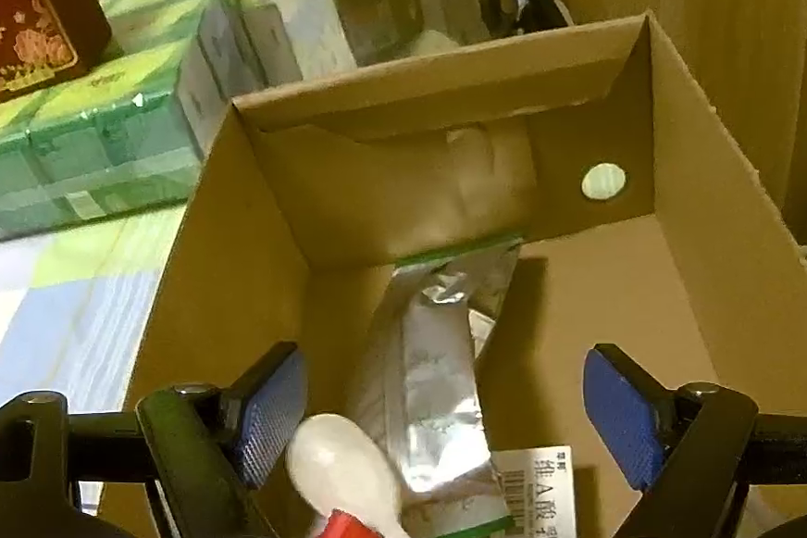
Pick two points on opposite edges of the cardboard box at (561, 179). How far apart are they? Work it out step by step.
Actual size: about 19.8 cm
Edges: (487, 422), (610, 22)
Size in pixels = sqrt((610 - 487)^2 + (422 - 22)^2) = 418 px
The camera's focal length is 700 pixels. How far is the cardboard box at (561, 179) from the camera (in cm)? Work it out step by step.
Depth = focal length * actual size / size in pixels = 700 * 19.8 / 418 = 33.2 cm
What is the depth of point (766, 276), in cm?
21.7
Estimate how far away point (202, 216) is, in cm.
28.2
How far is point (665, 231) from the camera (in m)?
0.377
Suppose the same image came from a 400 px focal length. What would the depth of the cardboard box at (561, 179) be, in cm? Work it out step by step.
Depth = focal length * actual size / size in pixels = 400 * 19.8 / 418 = 18.9 cm
